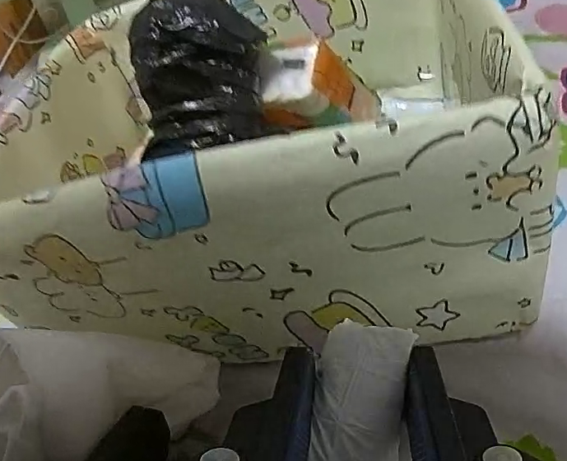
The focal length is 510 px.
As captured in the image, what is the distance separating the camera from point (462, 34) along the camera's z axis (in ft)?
0.519

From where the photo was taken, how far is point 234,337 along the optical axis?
16.6 cm

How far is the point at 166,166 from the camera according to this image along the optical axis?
0.114 meters

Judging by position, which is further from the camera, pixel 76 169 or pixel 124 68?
pixel 124 68

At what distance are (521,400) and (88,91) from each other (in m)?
0.236

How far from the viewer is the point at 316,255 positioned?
13.1cm

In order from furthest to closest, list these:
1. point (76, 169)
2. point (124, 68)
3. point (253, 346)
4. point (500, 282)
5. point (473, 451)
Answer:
point (124, 68)
point (76, 169)
point (253, 346)
point (500, 282)
point (473, 451)

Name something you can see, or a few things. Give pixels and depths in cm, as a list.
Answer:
- pale yellow fabric storage box (280, 240): 12.7 cm
- rolled white cloth (358, 446): 10.3 cm
- cream cloth (66, 397): 10.5 cm

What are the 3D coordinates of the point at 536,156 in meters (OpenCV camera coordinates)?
(0.056, -0.017, 0.101)

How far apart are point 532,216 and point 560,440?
0.076 m

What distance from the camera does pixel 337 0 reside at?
0.219 metres

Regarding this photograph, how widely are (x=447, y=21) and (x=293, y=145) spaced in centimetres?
12.9

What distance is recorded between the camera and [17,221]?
0.422 feet

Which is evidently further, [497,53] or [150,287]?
[150,287]

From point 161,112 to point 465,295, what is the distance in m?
0.122

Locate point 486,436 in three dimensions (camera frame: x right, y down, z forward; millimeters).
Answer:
(36, 38, 82)

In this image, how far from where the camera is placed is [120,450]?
4.23 inches

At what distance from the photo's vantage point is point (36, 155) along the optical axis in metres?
0.198
